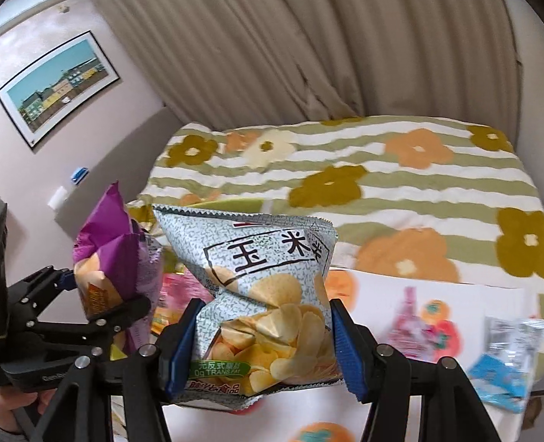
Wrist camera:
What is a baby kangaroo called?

A joey

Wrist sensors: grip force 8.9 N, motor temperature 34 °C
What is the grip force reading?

8.9 N

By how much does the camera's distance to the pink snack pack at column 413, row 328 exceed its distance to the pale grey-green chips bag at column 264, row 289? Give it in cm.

15.3

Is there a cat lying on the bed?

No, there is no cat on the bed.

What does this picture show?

Black grippers hold up snack bags over a white table, with a floral striped bed and a curtain behind.

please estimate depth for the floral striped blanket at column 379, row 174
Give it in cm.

70.6

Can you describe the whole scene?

A pale grey-green snack bag is held up in the middle by a black gripper, while another black gripper on the left is by a purple bag. Below them is a white table with more colourful packages on it. Behind the table are a bed with a striped, flowery cover, a brownish curtain and a framed picture on the wall.

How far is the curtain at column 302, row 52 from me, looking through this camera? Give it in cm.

87.3

